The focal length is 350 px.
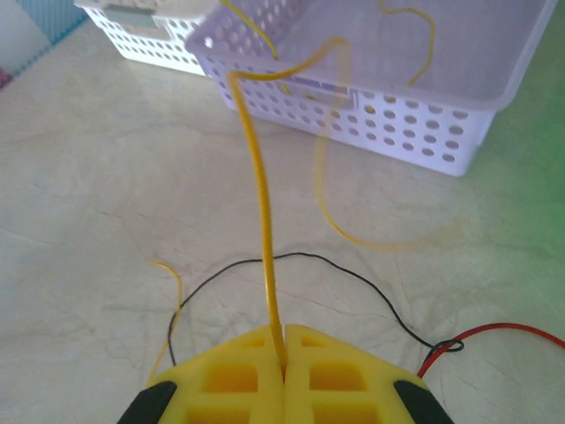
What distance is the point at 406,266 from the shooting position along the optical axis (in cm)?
23.8

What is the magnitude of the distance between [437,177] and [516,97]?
10.5 centimetres

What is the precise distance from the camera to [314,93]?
25.9 cm

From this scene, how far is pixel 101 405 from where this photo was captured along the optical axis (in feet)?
0.779

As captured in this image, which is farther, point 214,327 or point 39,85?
point 39,85

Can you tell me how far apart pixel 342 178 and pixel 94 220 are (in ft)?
0.769

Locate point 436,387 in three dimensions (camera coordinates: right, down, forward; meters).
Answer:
(0.091, 0.101, 0.199)

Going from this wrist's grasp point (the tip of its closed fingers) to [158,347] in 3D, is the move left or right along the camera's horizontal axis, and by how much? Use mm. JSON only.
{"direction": "left", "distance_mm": 88}

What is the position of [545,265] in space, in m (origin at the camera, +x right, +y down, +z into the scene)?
(0.169, 0.033, 0.218)

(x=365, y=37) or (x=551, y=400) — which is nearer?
(x=551, y=400)

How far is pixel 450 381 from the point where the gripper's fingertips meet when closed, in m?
0.157

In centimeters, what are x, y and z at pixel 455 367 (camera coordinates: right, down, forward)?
(10.4, 9.0, 20.1)

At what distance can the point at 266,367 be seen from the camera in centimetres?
6.9

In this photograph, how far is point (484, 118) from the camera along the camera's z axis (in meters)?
0.198

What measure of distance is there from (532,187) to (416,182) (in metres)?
0.078

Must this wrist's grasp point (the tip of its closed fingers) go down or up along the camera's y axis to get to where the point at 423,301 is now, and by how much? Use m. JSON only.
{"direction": "down", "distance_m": 0.022}

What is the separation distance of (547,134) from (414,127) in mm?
117

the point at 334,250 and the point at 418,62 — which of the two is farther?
the point at 418,62

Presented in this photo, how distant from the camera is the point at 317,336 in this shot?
82 millimetres

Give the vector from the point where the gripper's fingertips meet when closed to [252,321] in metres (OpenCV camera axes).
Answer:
(-0.020, 0.041, 0.151)

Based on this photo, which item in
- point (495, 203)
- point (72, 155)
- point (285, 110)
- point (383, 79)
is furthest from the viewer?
point (72, 155)

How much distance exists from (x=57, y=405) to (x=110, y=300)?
0.077 m

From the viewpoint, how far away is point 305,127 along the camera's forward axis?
314mm

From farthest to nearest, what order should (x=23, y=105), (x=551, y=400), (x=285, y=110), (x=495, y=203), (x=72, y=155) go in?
(x=23, y=105) > (x=72, y=155) > (x=285, y=110) > (x=495, y=203) > (x=551, y=400)

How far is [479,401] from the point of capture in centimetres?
19.1

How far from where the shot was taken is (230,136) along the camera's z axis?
1.125 ft

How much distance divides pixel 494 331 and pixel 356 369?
0.182 meters
